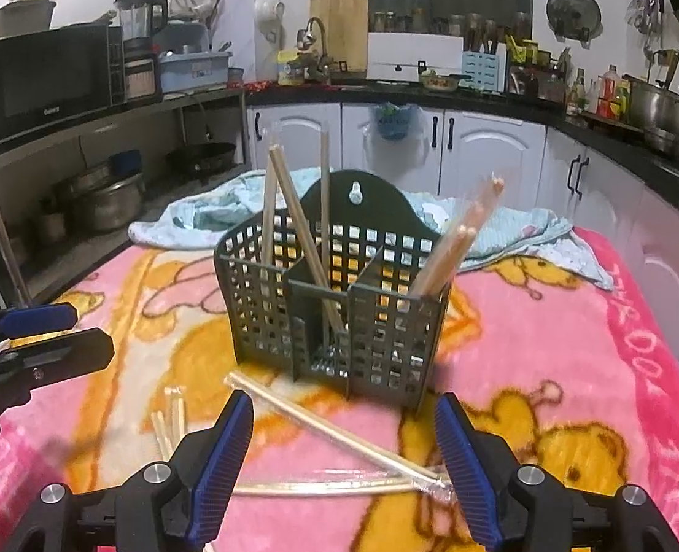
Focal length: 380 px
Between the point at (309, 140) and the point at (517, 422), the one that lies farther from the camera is the point at (309, 140).
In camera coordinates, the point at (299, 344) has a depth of 0.29 metres.
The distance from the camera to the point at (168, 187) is 1.33 metres.
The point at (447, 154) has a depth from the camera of 1.39 metres.
